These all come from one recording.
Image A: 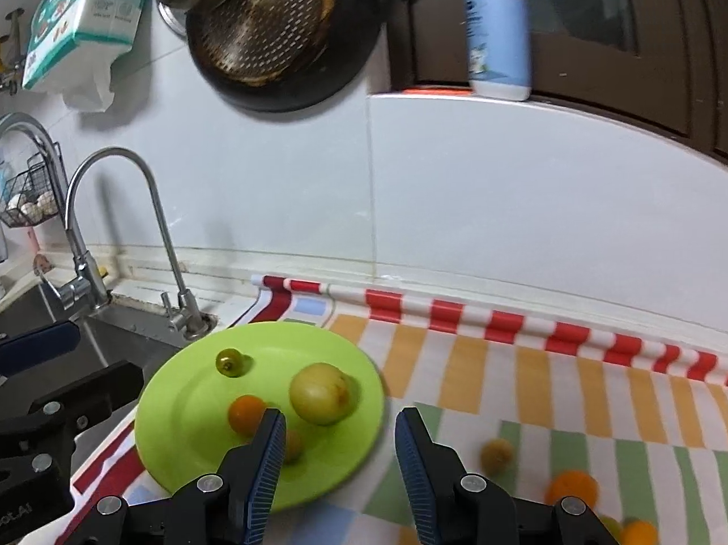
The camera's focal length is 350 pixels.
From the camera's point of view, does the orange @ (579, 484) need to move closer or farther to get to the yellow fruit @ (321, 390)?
farther
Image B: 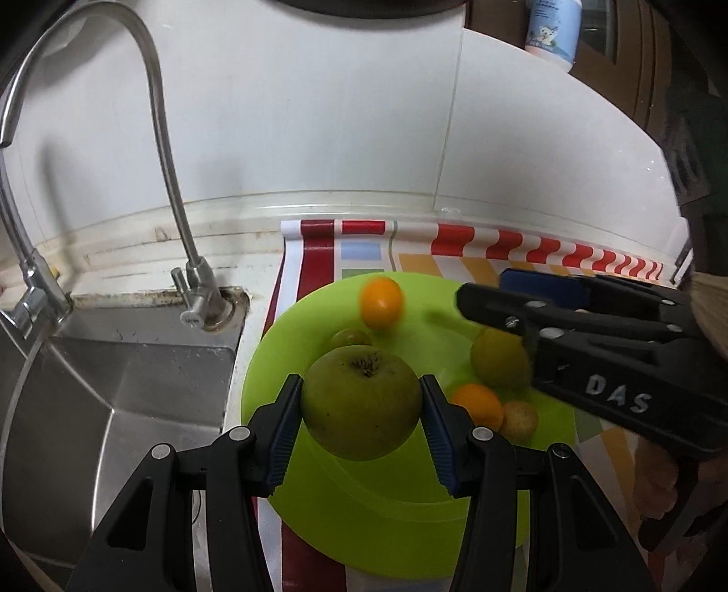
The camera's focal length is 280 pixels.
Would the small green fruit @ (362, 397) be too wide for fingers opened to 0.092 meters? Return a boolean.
false
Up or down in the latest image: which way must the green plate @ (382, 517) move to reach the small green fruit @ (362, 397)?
up
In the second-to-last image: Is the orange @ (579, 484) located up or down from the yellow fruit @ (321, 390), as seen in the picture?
down
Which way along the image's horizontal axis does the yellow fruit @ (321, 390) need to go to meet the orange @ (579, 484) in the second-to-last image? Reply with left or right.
right
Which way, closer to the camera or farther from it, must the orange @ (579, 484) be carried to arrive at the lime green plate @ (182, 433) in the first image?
farther
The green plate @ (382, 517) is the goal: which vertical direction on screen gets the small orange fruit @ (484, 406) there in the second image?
down
